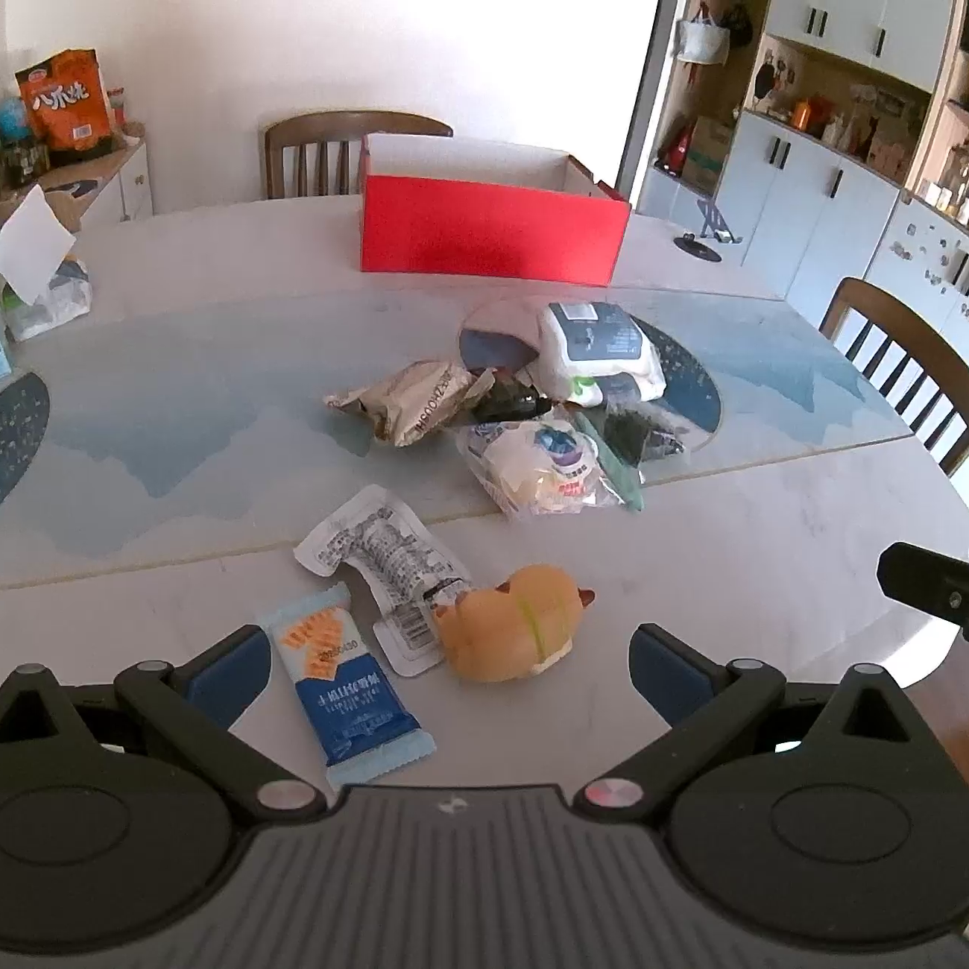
how wide would u say the orange animal-shaped toy at (516,623) is
A. 1.8 inches B. 1.1 inches
A

Please compute the straight-line distance between the open red box at (494,224) and the blue-and-white snack packet at (349,679).
A. 12.5 inches B. 18.0 inches C. 8.6 inches D. 5.9 inches
B

How much is the distance from the orange animal-shaped toy at (516,623) to the gold wrapper at (412,403)?
A. 3.7 inches B. 6.0 inches
B

Which is the more faraway one, the orange animal-shaped toy at (516,623) or the white printed sachet at (386,567)?
A. the white printed sachet B. the orange animal-shaped toy
A

